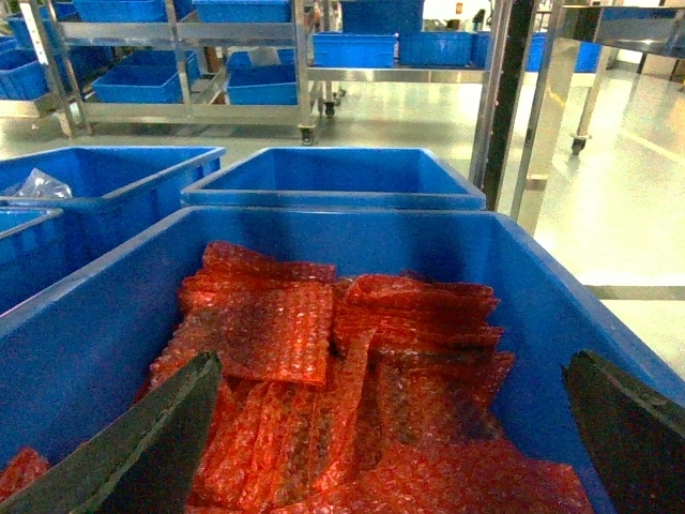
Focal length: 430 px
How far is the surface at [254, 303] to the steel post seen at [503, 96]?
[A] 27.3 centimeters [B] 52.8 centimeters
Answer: [B]
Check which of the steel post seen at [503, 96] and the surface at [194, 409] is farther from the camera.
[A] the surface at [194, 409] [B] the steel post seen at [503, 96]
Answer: [B]
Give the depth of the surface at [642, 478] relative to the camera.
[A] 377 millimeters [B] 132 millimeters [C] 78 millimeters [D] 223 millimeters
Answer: [C]
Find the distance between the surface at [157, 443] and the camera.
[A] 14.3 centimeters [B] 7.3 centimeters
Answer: [B]
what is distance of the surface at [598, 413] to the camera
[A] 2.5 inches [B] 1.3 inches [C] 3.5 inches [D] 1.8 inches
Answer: [C]
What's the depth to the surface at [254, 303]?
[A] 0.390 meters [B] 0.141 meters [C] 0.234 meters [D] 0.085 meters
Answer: [A]
